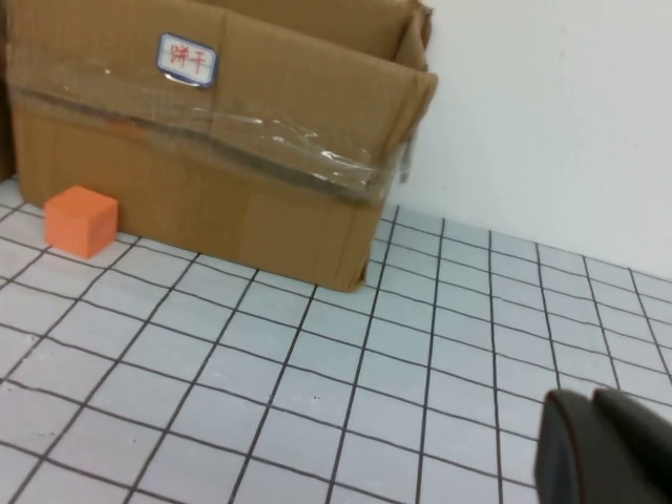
Work out how far the spot at 439,165 is from the camera's viewpoint. [cm]
62.1
Range to the spot at 663,433, in cm?
9.7
How distant is the spot at 488,86 from the spot at 439,165, in cm?
8.7
In this picture, how far from the camera is the spot at 194,366, in cm?
40.5
Depth estimate for the spot at 541,329, please. [cm]
52.9
Depth to the spot at 506,418, please. [cm]
43.4
Which of the two, the spot at 488,86 or the spot at 419,98, is further from the camera?
spot at 488,86
